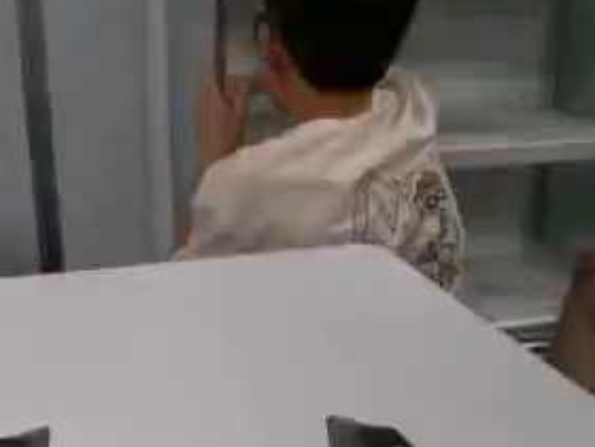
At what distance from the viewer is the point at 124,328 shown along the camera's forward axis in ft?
1.66

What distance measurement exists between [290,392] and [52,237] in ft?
4.98

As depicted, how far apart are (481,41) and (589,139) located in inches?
14.28

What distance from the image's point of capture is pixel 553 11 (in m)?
1.83

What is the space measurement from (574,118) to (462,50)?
0.30m

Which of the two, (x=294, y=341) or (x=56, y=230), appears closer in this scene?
(x=294, y=341)

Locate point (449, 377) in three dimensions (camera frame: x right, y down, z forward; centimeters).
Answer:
(9.6, 10.0, 46.9)

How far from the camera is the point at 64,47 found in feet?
5.61

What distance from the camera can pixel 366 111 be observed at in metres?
0.93

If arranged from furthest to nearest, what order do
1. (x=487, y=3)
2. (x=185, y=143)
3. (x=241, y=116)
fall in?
(x=487, y=3), (x=185, y=143), (x=241, y=116)

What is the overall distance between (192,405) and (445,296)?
0.849 ft

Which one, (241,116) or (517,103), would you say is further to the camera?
(517,103)

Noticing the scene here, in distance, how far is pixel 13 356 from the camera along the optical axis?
0.46 m

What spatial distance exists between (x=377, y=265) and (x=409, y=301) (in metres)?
0.08

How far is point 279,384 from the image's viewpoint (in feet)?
1.47

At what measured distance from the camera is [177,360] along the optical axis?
0.47 metres

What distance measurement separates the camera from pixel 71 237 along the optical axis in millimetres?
1839

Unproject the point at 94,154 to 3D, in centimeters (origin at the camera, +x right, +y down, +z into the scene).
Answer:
(-53.0, -18.1, 180.4)

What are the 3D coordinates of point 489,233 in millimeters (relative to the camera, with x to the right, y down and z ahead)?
(475, 30, 1890)

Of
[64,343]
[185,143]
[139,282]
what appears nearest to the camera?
[64,343]

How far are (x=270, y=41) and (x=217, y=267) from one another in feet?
1.31

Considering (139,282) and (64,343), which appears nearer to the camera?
(64,343)

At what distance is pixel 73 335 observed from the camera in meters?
0.49
